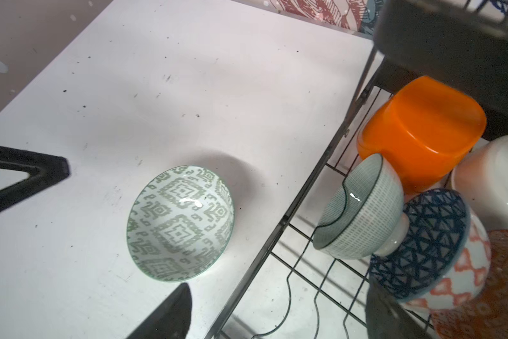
After a pan to centre the pale teal bowl @ (359, 214) that stops halfway, on which side of centre does the pale teal bowl @ (359, 214) remain, left or right? Answer in JSON. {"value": "right"}
To hide the part of the orange bowl @ (422, 131), which half of the photo should you cover, the left or right? Answer in JSON. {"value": "right"}
